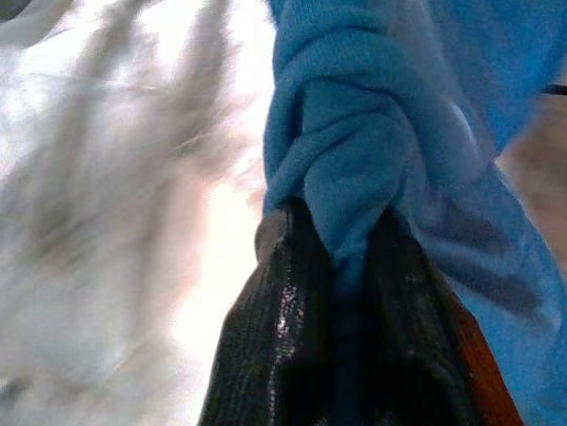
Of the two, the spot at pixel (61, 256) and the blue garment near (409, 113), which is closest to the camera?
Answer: The blue garment near (409, 113).
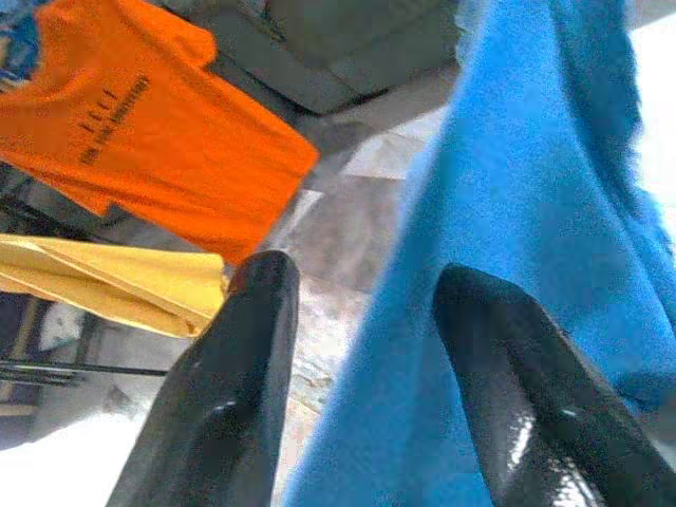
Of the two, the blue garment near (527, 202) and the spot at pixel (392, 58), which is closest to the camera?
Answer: The blue garment near (527, 202).
